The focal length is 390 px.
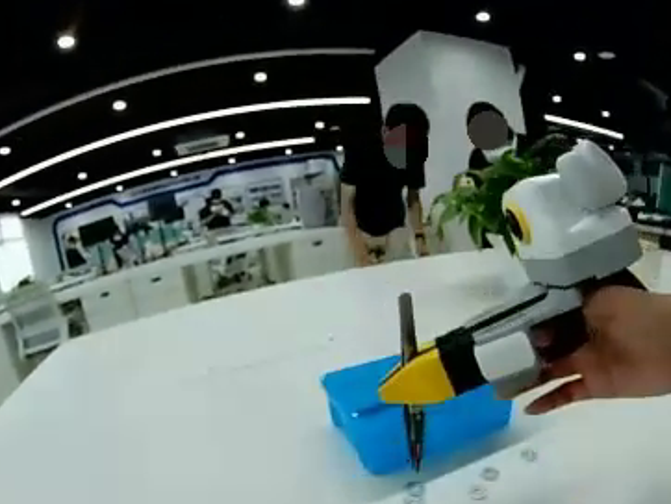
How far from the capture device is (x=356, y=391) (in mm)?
390

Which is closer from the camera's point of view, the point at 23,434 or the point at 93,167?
the point at 23,434

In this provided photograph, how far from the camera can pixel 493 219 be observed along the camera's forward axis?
2.465 ft

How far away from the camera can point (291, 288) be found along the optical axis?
108.2cm

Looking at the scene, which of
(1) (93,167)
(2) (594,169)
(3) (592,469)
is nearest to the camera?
(2) (594,169)

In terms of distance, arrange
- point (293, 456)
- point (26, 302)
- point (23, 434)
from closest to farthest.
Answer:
1. point (293, 456)
2. point (23, 434)
3. point (26, 302)

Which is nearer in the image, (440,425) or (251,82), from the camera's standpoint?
(440,425)

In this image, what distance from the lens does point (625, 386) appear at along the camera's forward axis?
0.596ft

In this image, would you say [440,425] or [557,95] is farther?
[557,95]

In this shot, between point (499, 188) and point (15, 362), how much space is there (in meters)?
3.304

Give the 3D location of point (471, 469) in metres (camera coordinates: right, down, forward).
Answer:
(0.119, 0.176, 0.277)

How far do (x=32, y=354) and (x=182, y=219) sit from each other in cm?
338.5

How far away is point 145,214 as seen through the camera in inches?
208.39

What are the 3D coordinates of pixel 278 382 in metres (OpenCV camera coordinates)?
(-0.076, 0.173, 0.496)

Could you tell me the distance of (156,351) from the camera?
27.98 inches

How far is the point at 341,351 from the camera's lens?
578 mm

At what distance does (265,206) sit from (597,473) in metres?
5.573

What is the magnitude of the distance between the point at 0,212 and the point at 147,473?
6456 mm

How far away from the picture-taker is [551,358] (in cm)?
19.5

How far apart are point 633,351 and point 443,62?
356.4 centimetres

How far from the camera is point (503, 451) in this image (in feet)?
0.964

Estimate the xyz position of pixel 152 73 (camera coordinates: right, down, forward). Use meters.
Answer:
(-1.709, -1.899, 3.313)

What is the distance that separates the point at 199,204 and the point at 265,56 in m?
2.608
